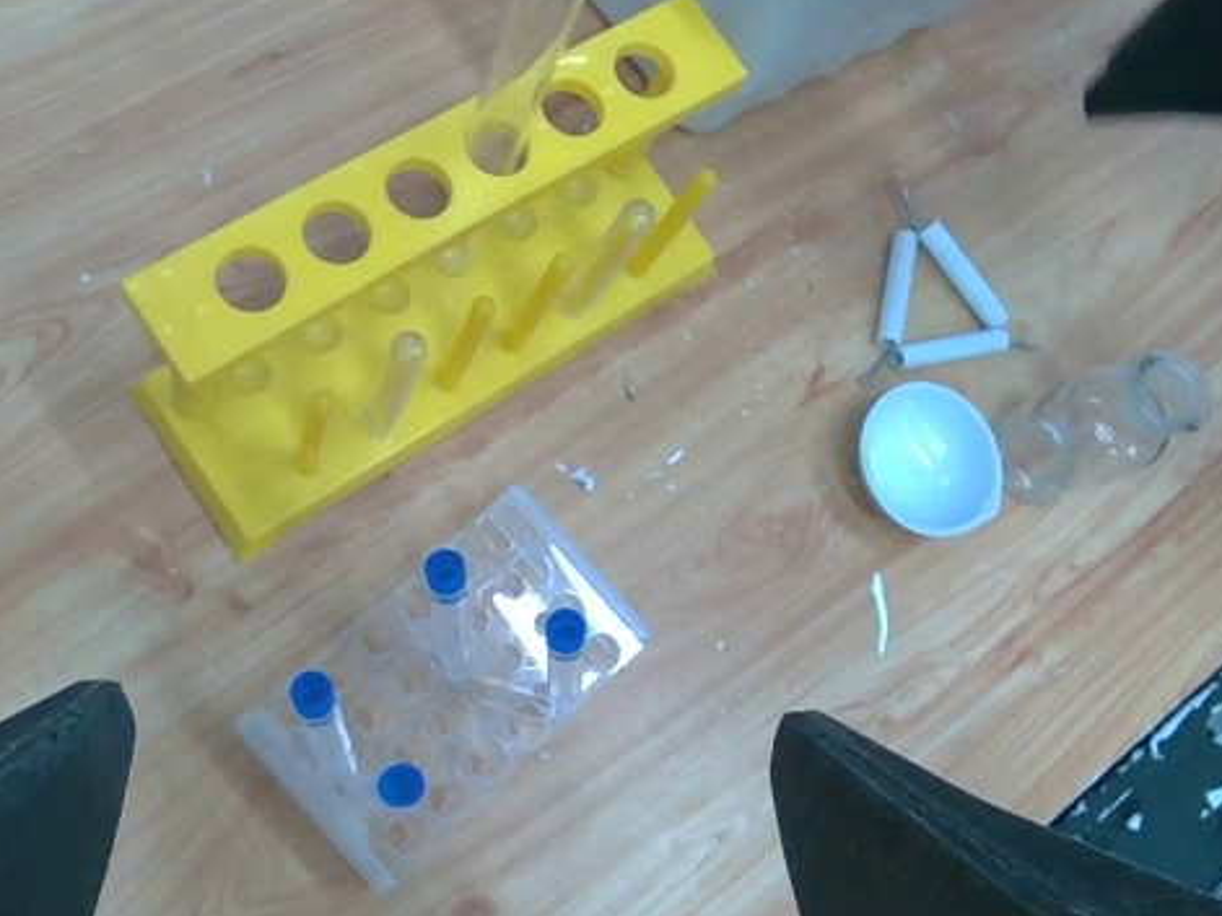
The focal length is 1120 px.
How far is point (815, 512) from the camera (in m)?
0.47
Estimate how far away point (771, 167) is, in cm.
49.6
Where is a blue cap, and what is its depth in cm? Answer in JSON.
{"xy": [403, 777], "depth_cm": 32.9}
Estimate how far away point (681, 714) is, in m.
0.44
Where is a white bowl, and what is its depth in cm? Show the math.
Pixel: (930, 463)
Edge pixels: (931, 382), (931, 535)
Size in the image = 535 − 382 = 153 px
Actual size ≈ 6.4 cm
Depth = focal length × actual size ÷ size in the image = 1120 × 6.4 ÷ 153 = 46.8 cm
